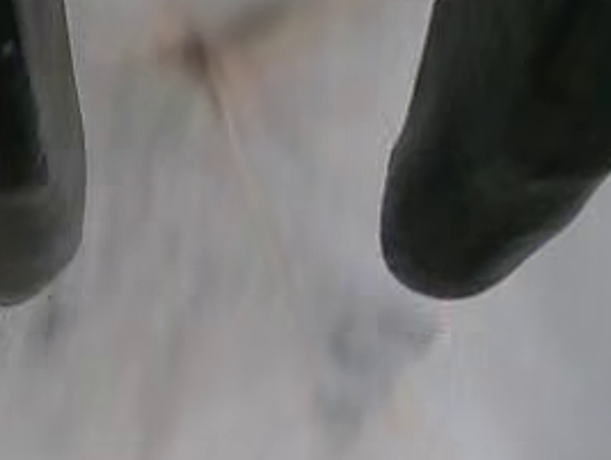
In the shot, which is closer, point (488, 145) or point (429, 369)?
point (488, 145)

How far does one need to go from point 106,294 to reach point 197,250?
0.069 meters

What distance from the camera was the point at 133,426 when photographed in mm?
588

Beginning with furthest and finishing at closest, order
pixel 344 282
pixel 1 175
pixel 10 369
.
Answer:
pixel 344 282, pixel 10 369, pixel 1 175

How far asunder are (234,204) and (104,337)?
12.6 cm

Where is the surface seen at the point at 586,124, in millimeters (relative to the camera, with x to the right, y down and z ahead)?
(21, -8, 73)

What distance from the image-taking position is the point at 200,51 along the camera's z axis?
2.051ft

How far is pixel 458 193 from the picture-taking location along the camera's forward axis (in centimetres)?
8.8

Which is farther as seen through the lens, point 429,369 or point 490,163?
point 429,369

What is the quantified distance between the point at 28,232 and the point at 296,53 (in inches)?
22.64

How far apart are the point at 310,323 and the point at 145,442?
0.452 feet

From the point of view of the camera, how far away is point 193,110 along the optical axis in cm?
62.0

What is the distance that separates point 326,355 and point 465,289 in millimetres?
530

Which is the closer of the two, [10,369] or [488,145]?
[488,145]

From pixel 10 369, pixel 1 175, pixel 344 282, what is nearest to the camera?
pixel 1 175

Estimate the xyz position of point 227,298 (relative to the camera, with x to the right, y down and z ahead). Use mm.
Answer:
(-53, 47, 614)

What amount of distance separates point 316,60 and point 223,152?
0.094 metres

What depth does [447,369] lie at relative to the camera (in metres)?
0.649

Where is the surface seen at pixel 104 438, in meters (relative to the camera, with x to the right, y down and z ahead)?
(-0.133, 0.137, 0.582)

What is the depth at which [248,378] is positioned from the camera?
612mm

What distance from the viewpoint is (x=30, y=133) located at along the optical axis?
0.067 m

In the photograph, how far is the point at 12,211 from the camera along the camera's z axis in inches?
2.97

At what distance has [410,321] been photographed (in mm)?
646
